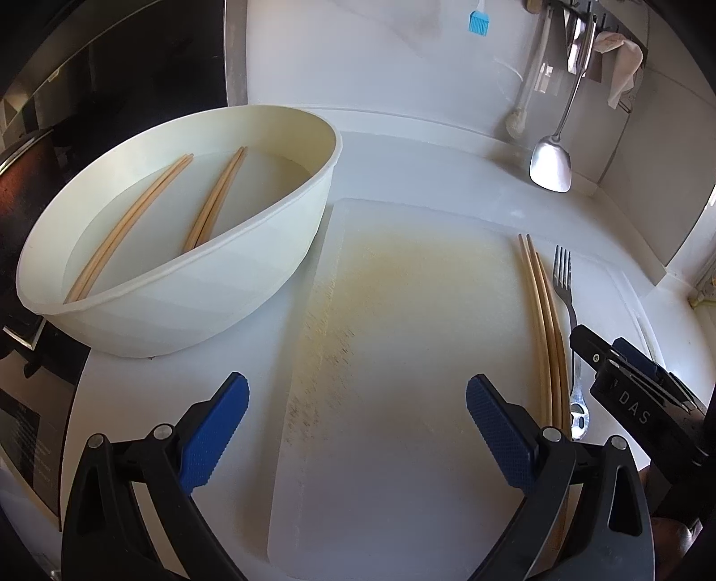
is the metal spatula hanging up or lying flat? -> hanging up
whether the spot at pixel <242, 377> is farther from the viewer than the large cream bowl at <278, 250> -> Nope.
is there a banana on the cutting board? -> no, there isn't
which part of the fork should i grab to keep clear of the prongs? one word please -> handle
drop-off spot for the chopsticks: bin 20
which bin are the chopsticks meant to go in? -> bin 20
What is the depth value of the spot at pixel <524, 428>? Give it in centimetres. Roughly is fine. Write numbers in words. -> Seven centimetres.
